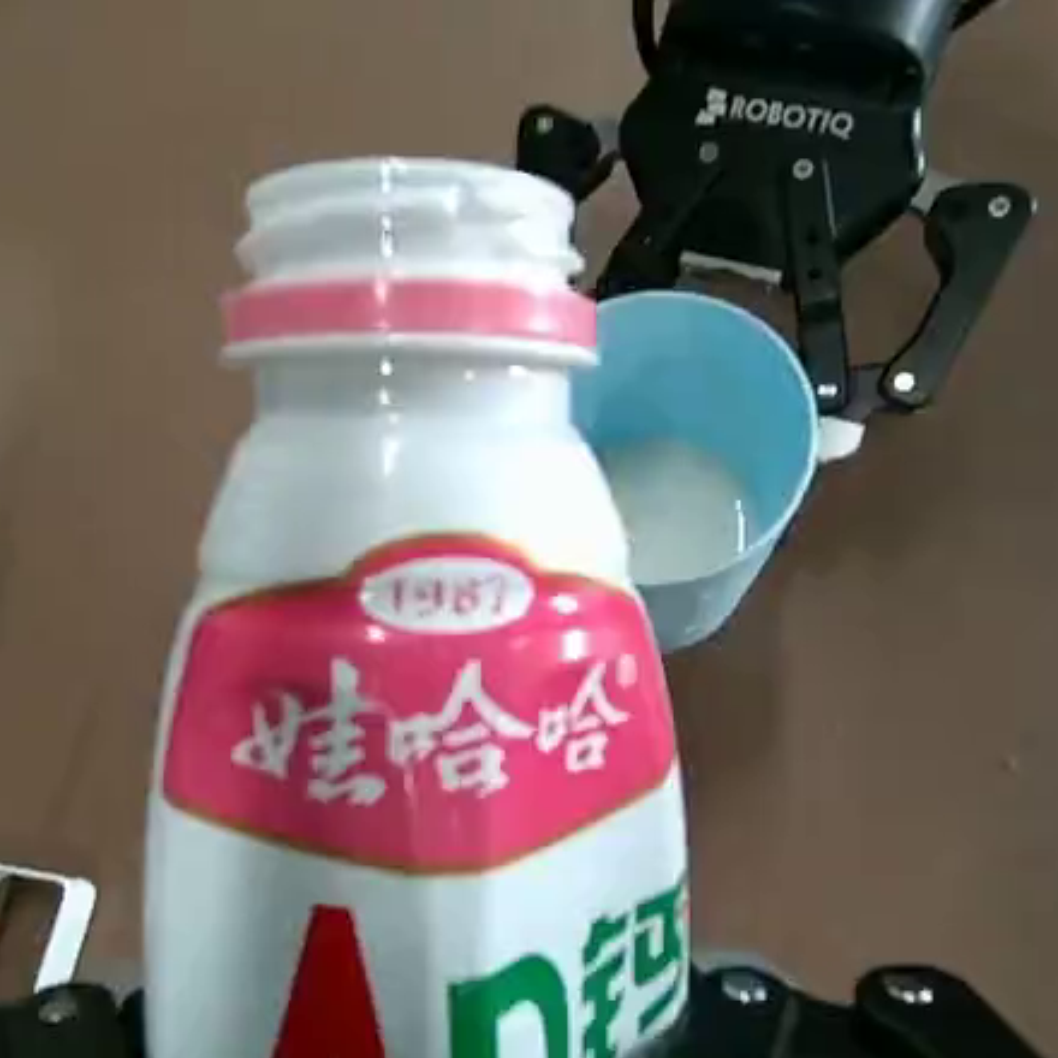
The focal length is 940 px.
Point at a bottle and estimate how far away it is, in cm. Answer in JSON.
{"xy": [417, 794], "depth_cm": 8.2}
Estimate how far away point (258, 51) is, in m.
0.394
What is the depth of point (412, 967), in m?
0.083
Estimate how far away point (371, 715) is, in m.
0.082
